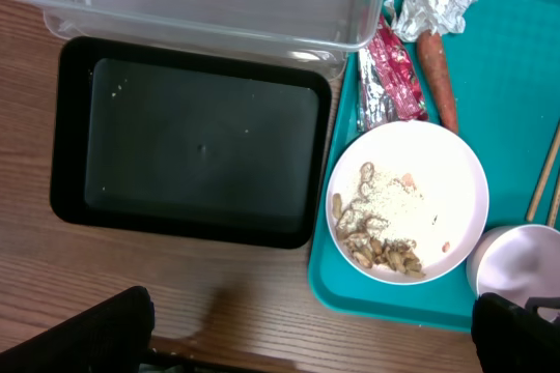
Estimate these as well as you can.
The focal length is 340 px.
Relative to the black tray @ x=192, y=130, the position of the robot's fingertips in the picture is lower.
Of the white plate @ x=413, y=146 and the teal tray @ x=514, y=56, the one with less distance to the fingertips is the white plate.
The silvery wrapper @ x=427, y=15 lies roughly 13.8 inches from the fingertips.
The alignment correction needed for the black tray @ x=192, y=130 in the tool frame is 5.4 inches left and 1.4 inches down.
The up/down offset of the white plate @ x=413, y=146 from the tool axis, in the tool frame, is 2.1 inches down.
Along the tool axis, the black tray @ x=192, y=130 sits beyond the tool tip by 11.6 inches.
